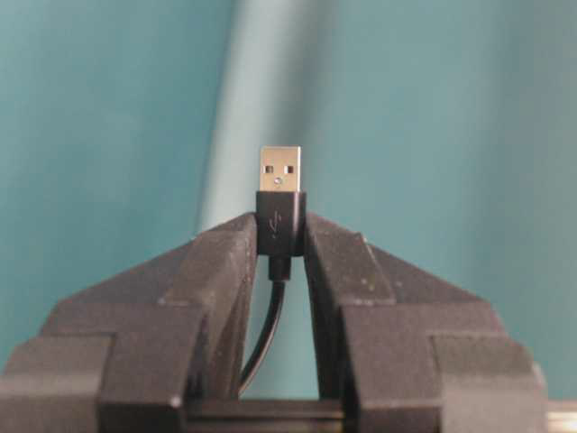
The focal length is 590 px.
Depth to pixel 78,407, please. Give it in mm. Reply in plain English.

From the lens, pixel 78,407 is about 64 millimeters away.

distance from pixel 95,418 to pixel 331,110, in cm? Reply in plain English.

The estimated distance from pixel 331,110 to pixel 95,418 is 34.2 centimeters.

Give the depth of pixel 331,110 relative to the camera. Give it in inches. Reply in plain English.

The z-distance from the camera to pixel 331,110 is 15.3 inches.

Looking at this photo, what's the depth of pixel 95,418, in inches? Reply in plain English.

Relative to the camera, pixel 95,418 sits at a depth of 2.5 inches.

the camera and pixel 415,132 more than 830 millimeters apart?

no

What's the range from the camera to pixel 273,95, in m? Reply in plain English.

Seen from the camera, pixel 273,95 lies at a depth of 0.392 meters.

